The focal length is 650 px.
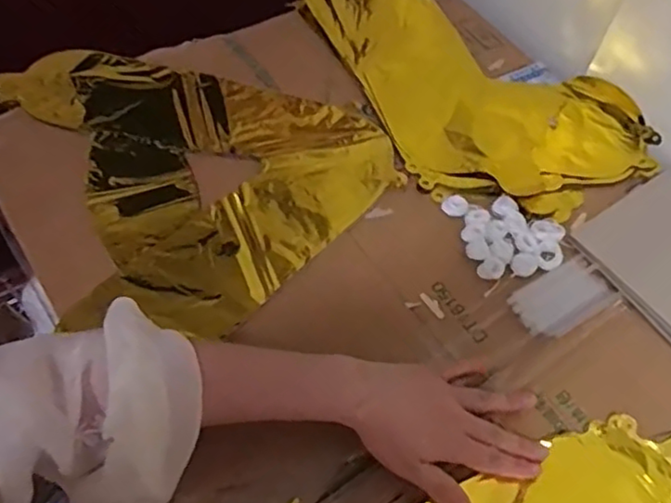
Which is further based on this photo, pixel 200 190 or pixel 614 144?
pixel 614 144

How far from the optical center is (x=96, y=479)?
410 mm

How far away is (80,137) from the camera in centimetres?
62.9

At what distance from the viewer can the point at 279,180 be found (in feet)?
2.01

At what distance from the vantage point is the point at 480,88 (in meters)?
0.72

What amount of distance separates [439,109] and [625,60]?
190mm

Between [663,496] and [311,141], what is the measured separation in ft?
1.40

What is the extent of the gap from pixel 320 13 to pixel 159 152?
0.929 ft

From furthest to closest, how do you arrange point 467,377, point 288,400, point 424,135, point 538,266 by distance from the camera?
1. point 424,135
2. point 538,266
3. point 467,377
4. point 288,400

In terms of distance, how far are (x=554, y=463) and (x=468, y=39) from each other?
1.633 feet

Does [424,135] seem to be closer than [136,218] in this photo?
No

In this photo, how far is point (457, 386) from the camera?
509mm

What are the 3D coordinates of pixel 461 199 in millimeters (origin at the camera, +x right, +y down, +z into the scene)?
(120, -50, 615)

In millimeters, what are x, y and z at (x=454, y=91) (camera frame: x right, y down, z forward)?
(130, -176, 712)

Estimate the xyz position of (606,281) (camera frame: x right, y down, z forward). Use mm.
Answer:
(240, 27, 577)

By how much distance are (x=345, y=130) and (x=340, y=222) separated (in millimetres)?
119

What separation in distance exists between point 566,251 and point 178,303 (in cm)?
34.9

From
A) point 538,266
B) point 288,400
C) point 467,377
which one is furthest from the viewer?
point 538,266

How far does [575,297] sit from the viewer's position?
56.6 cm

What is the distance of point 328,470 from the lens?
48.0 centimetres

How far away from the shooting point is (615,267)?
2.310 feet

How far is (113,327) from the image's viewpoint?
1.351 feet

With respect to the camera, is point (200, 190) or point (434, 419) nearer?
point (434, 419)
